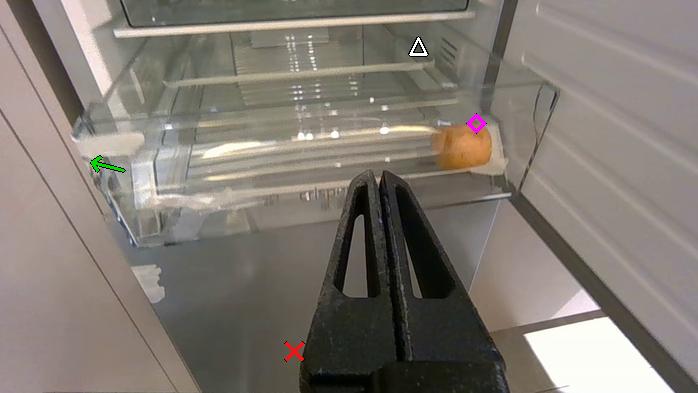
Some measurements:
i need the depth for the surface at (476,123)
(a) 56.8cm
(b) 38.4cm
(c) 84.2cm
(b)
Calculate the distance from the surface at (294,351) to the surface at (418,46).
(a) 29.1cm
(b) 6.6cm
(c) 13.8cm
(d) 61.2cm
(d)
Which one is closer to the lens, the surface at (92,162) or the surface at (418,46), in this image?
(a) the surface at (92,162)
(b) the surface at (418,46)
(a)
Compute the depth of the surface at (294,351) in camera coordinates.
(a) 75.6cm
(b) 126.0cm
(a)
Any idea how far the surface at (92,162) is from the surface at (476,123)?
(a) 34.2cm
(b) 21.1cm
(a)
